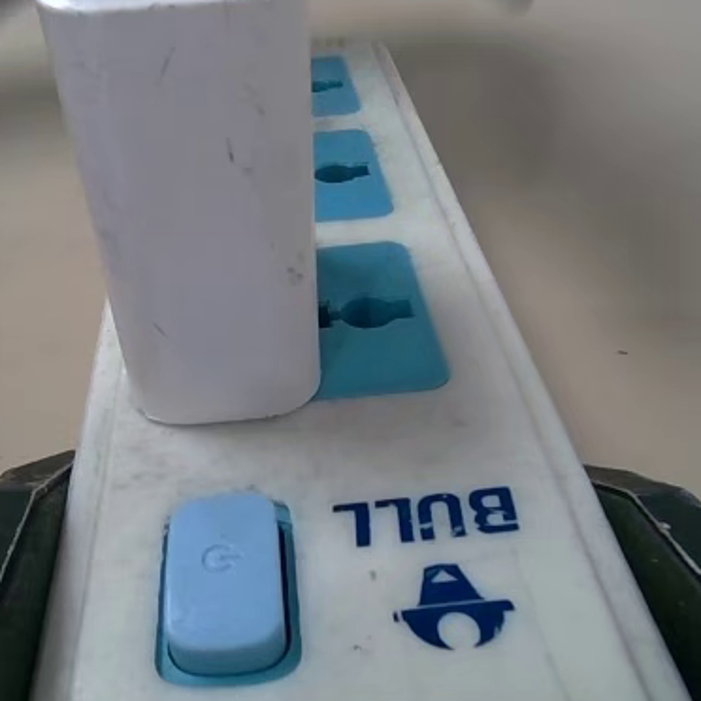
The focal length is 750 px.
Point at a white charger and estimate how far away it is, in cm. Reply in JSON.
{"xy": [202, 202], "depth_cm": 6.9}
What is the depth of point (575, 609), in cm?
6.6
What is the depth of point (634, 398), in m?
0.137
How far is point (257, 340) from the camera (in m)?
0.078
